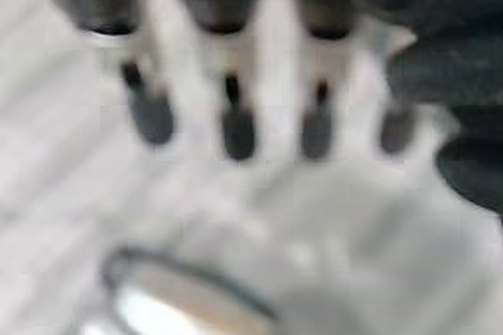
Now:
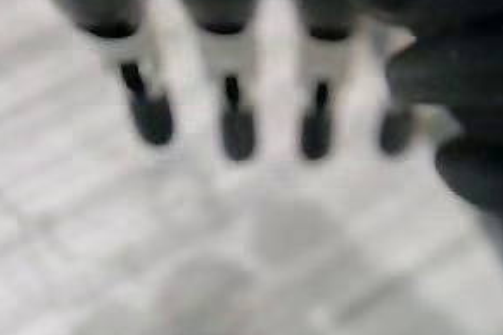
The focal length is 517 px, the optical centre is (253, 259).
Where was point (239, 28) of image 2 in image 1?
on the gripper
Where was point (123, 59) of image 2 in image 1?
on the gripper
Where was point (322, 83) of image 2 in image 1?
on the gripper
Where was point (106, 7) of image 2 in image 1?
on the gripper
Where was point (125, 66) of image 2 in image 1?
on the gripper
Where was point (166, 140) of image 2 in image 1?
on the gripper
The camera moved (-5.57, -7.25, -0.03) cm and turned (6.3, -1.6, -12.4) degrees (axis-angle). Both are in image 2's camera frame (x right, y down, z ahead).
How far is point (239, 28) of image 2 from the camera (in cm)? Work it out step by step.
In image 1: it moves with the camera, so can't triangulate
Depth ≈ 11.5 cm
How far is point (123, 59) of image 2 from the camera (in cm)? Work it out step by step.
In image 1: it moves with the camera, so can't triangulate
Depth ≈ 13.6 cm
